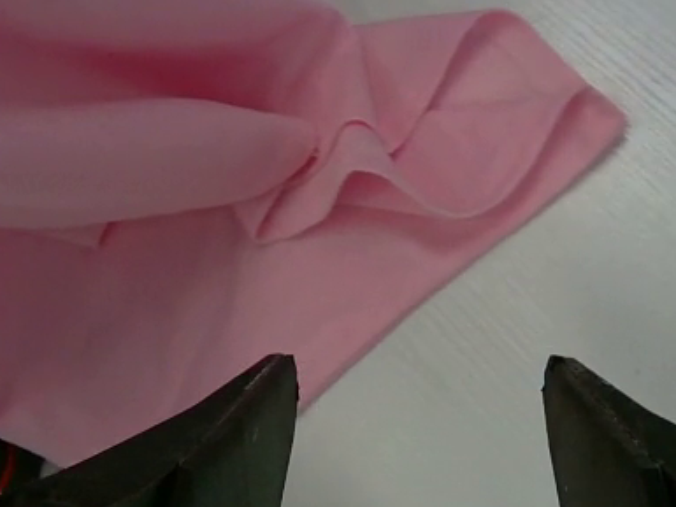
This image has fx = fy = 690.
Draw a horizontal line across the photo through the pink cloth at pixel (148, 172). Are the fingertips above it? No.
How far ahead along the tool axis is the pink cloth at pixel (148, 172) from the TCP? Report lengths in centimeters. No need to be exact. 11 cm more.
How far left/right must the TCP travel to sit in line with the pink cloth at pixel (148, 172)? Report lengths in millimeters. 96 mm left or so.
